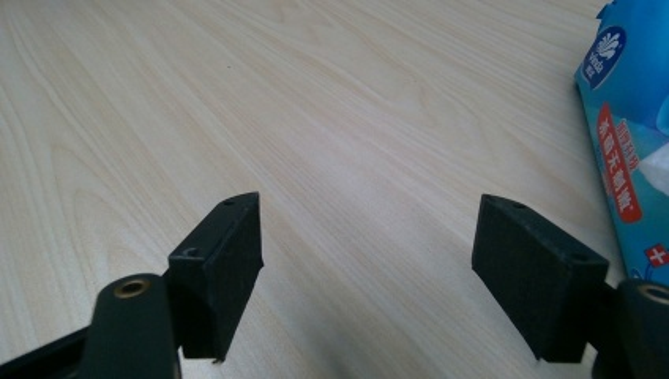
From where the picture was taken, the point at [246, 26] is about 0.251 metres away.
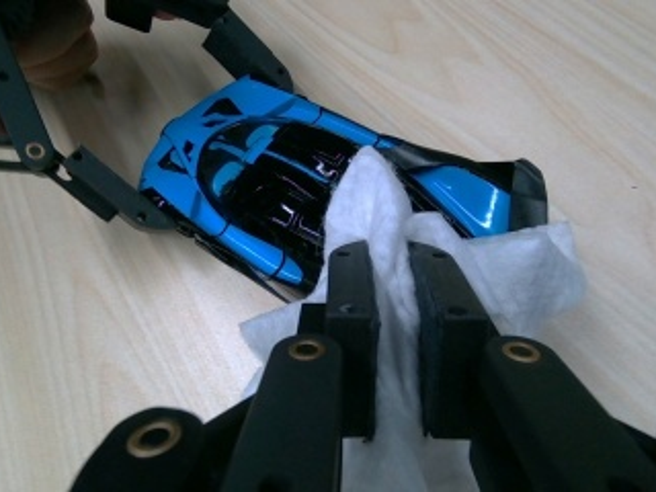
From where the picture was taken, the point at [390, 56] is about 0.201 metres away.
